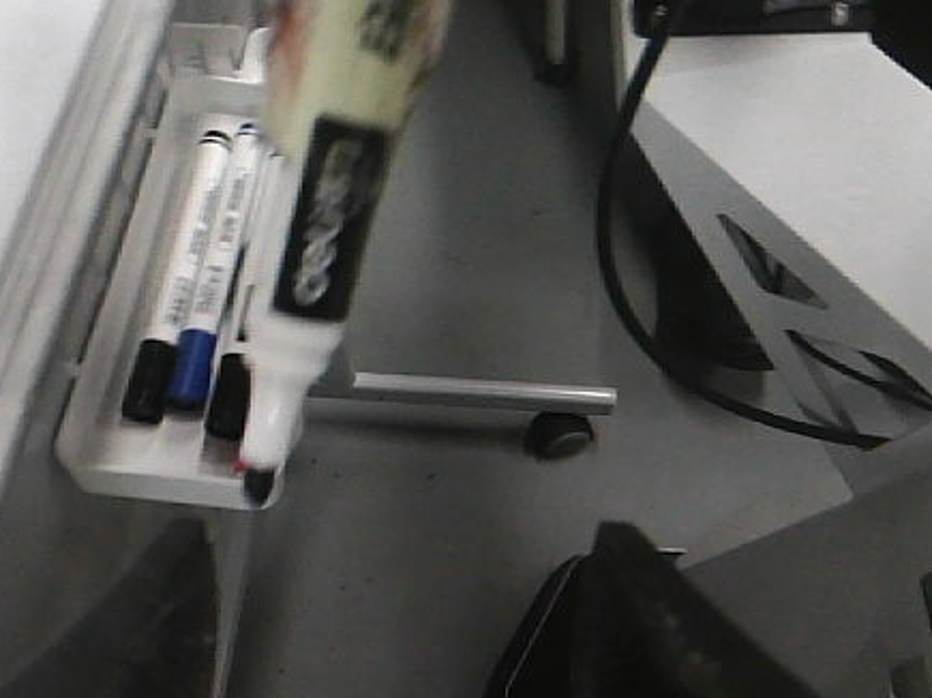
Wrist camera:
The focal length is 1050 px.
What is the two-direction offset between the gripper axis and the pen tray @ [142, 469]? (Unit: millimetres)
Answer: 94 millimetres left, 134 millimetres down
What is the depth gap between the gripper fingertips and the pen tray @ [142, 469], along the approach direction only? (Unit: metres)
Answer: 0.263 metres
